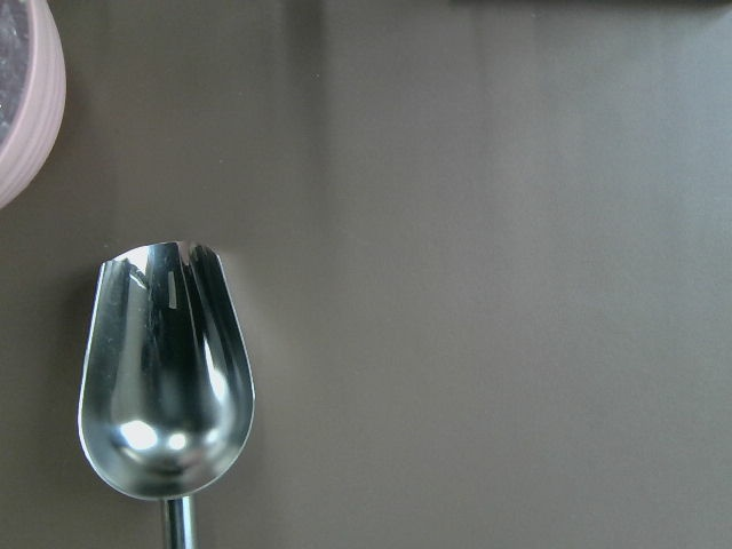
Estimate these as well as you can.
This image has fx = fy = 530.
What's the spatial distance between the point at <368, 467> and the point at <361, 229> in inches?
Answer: Around 6.0 inches.
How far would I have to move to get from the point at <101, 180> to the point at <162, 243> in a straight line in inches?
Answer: Around 2.2 inches.
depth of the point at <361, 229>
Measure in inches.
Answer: Around 13.3 inches.
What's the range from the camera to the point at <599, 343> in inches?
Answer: Around 13.6 inches.
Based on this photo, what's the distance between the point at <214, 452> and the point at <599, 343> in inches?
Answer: Around 9.8 inches.
